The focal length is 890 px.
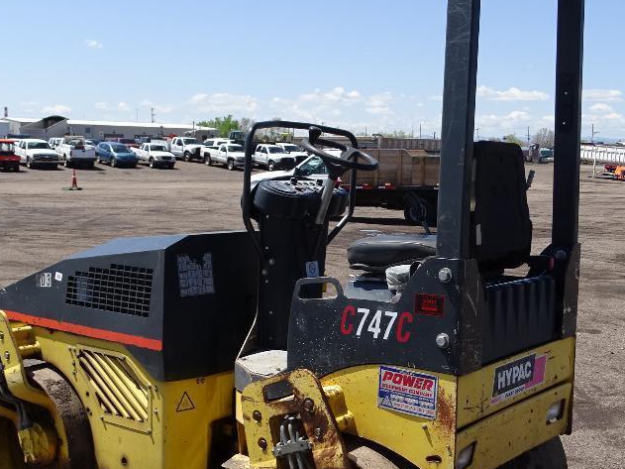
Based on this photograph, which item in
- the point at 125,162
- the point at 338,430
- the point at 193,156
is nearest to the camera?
the point at 338,430

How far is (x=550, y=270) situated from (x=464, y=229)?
3.40 feet

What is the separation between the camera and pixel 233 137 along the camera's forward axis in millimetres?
65318

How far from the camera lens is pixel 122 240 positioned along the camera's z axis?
16.7 ft

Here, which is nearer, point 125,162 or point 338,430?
point 338,430

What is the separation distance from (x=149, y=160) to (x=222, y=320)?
4790 centimetres

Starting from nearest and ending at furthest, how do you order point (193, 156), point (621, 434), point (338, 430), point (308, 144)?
point (338, 430) → point (308, 144) → point (621, 434) → point (193, 156)

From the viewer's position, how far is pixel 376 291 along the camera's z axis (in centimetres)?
369

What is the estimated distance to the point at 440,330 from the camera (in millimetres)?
3311

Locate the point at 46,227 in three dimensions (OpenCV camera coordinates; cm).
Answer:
(-608, -16, 2015)

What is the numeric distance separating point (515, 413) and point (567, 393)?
22.5 inches

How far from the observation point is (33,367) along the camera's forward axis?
4988 millimetres

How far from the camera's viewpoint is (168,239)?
456 cm

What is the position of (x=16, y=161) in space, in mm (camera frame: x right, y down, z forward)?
(-14066, -3476, 42007)

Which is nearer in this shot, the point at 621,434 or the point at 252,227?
the point at 252,227

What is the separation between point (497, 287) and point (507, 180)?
476 millimetres

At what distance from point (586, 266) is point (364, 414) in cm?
1336

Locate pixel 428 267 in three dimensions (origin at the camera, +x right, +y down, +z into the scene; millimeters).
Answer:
(432, 123, 3323)

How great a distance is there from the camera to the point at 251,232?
4.30 meters

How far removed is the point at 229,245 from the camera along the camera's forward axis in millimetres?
4613

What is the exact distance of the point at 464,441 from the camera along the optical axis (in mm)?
3351

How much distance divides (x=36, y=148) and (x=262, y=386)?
1803 inches

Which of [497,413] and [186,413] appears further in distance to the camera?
[186,413]
